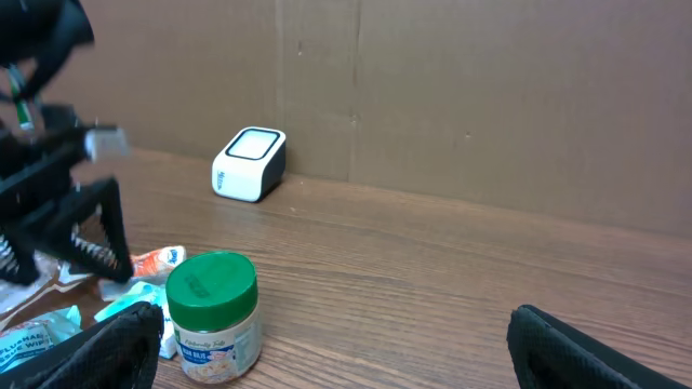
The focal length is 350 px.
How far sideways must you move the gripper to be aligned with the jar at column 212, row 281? 3.8 inches left.
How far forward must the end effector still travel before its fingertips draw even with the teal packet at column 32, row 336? 4.8 inches.
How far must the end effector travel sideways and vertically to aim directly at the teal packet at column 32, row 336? 9.3 inches left / 5.4 inches down.
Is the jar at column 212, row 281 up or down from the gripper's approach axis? Down.
